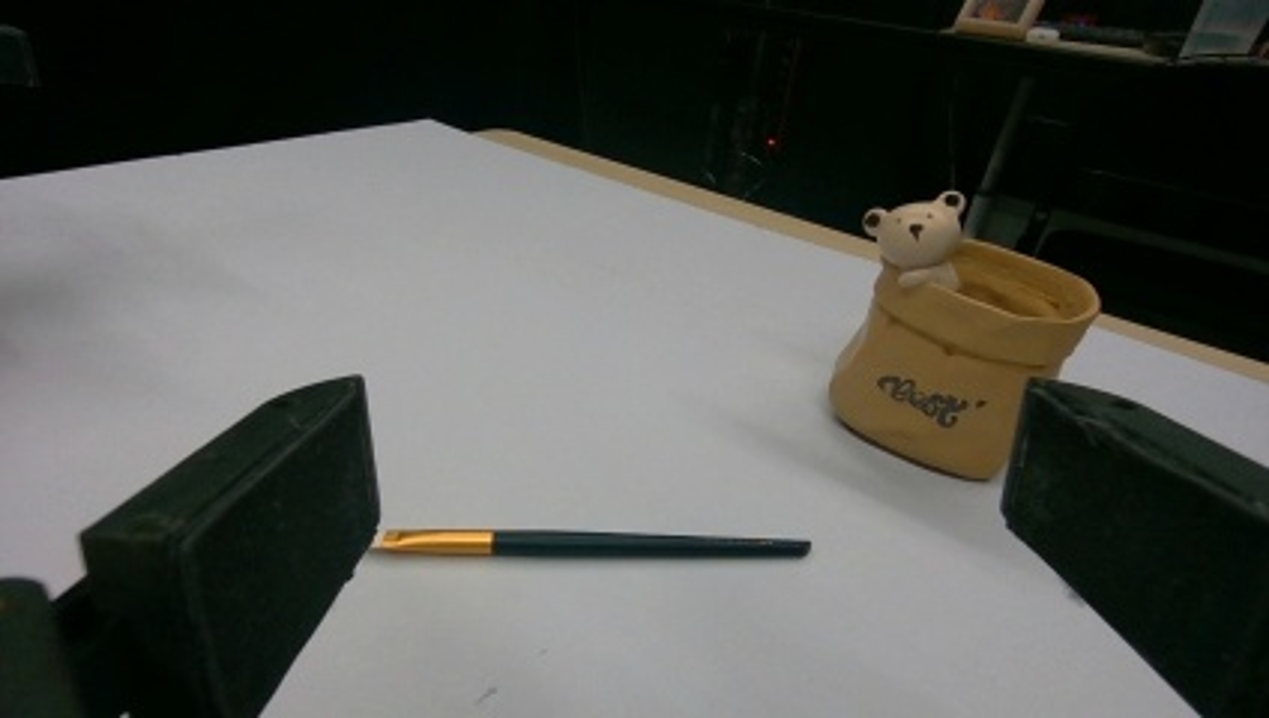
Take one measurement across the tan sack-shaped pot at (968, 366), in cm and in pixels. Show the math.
Physical span ≈ 9.7 cm
Edge pixels: (872, 440), (992, 247)
Apparent span = √((992 - 872)² + (440 - 247)²) = 227 px
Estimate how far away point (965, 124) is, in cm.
163.4
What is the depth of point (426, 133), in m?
0.636
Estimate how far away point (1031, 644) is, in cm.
20.3
